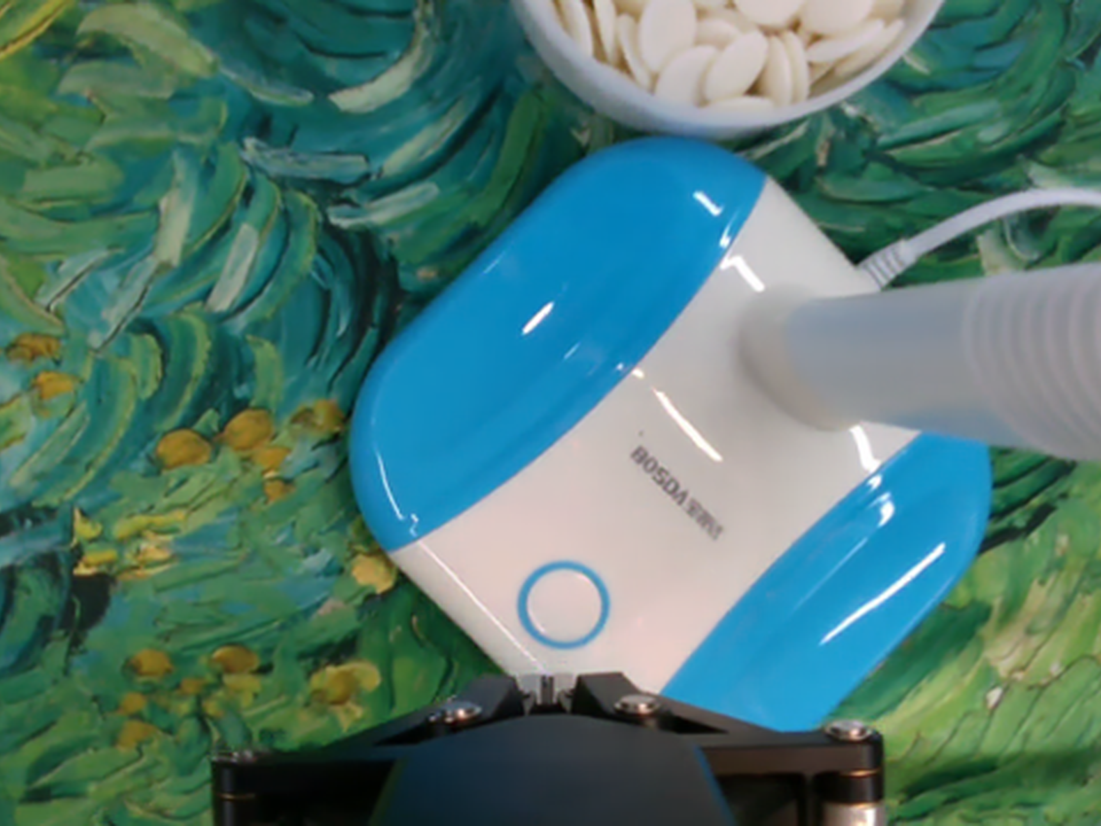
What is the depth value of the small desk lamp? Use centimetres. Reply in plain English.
About 30.1 centimetres.
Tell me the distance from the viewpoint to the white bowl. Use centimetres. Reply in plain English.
I'd say 27.3 centimetres.
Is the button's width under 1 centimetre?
No.
